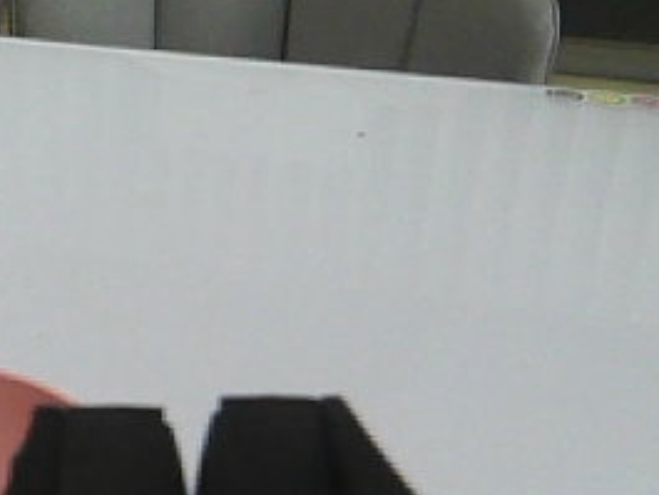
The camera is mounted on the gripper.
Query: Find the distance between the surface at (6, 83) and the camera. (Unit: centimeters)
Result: 79.4
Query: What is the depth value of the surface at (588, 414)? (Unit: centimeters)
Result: 51.1
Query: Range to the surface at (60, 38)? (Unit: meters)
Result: 1.075
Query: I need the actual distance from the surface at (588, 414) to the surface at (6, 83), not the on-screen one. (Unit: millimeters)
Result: 459
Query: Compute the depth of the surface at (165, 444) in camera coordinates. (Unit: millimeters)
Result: 105
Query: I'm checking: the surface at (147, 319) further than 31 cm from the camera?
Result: Yes.
